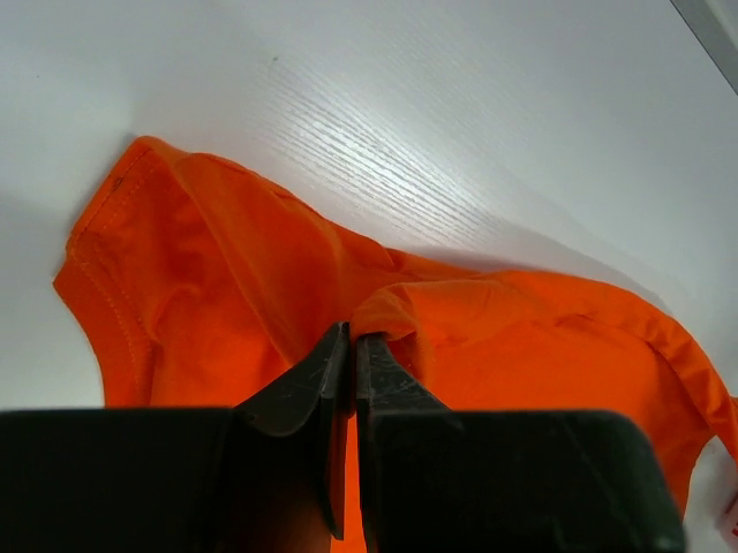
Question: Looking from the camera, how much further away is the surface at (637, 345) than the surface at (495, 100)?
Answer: About 97 millimeters.

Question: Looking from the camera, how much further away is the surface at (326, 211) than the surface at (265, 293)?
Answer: About 51 millimeters.

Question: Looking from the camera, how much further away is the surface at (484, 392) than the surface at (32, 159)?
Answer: About 124 millimeters.

